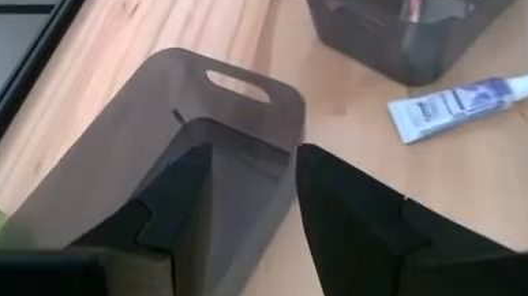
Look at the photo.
Is it false or true that the white tube at <429, 113> lies on the side of the white cap at <523, 85> opposite the right?
True
Starting from the centre of the picture, which direction leads toward the white tube at <429, 113>, left or right?
Right
To protect a centred gripper from the white cap at <523, 85>, on which side should a bumper pad go, left or right?
Right
